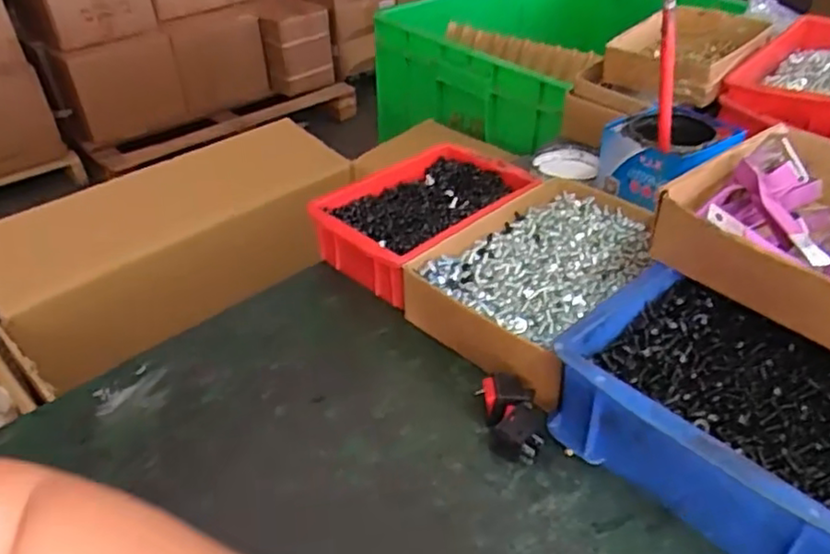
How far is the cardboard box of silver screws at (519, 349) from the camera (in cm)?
56.6
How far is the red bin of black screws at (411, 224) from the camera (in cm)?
64.8
